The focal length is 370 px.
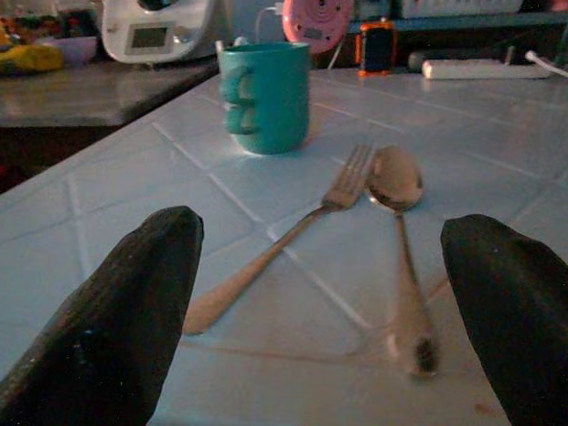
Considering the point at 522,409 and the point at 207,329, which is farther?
the point at 207,329

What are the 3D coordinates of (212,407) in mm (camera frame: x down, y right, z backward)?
(67, -25, -128)

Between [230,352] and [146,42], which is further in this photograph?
[146,42]

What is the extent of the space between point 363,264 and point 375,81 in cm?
44.9

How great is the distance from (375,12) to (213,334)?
0.71m

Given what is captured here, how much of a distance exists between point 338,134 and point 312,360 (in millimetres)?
256

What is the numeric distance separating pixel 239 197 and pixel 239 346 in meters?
0.13

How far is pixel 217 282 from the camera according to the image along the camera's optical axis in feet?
0.60

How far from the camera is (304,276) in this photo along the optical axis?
183 mm

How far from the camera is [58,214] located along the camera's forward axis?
248 millimetres

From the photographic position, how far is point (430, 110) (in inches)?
16.23

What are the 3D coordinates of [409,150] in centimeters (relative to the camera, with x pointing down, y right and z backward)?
(-5.3, 10.7, -31.5)

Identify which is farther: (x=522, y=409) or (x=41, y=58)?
(x=41, y=58)

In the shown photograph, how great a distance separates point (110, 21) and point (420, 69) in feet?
2.30

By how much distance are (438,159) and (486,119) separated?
13.1 cm

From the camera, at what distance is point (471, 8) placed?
2.201 ft

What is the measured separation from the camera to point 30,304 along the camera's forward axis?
17.6 cm

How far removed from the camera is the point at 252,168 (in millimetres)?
298

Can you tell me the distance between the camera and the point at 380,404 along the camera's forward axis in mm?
125

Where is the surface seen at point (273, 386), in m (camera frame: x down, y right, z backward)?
(0.062, -0.004, -0.133)

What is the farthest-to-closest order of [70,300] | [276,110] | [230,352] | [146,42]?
[146,42], [276,110], [230,352], [70,300]

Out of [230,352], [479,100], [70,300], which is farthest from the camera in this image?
[479,100]

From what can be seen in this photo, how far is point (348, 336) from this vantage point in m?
0.15
